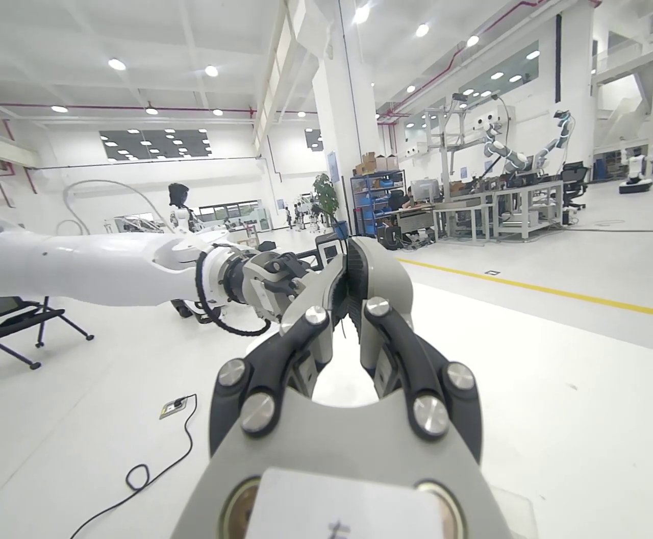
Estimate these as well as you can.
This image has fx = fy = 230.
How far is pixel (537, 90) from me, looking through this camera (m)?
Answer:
About 4.725 m.
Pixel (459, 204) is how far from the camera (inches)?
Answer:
Pixel (459, 204) sits about 150.8 in away.
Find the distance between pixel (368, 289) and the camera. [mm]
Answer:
97 mm, roughly.
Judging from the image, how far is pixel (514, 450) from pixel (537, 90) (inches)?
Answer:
Looks like 270.0 in.
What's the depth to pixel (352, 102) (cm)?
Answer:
It's about 426.5 cm away.
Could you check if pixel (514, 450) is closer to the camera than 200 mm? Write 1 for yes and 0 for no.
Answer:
0
